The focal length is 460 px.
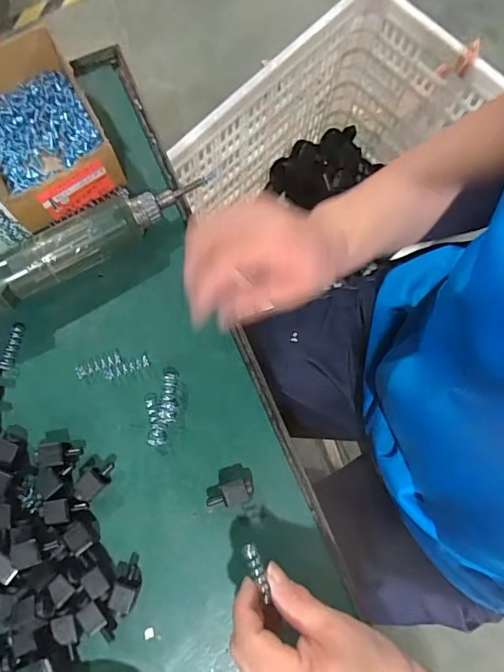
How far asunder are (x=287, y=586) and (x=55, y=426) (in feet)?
0.748

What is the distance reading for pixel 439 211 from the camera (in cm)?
37.3

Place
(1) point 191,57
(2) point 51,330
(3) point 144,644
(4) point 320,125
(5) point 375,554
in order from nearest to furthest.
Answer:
(3) point 144,644 → (2) point 51,330 → (5) point 375,554 → (4) point 320,125 → (1) point 191,57

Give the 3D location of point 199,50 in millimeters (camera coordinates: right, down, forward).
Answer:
(-191, -967, 1697)

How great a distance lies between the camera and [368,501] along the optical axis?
494 mm

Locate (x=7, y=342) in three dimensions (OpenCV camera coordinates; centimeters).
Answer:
(-21.7, 0.6, 39.4)

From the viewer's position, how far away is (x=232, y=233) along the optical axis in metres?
0.301

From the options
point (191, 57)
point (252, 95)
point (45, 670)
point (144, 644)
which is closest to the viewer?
point (45, 670)

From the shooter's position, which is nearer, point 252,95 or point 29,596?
point 29,596

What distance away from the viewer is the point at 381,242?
1.222ft

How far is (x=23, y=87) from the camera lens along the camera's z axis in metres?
0.450

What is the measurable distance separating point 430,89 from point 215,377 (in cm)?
97.6

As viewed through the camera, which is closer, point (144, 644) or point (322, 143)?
point (144, 644)

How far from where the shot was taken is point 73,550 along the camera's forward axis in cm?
33.4

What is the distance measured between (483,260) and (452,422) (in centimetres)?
10.6

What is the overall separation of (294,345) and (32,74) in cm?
36.5

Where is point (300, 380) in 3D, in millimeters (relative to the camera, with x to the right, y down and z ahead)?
(50, 51, 502)

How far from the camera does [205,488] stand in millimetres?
366

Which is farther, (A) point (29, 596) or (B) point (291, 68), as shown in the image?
(B) point (291, 68)

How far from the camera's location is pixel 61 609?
32.3cm

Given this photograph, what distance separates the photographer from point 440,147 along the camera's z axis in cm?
38.0

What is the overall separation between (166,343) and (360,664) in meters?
0.272

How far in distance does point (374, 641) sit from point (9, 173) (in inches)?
18.85
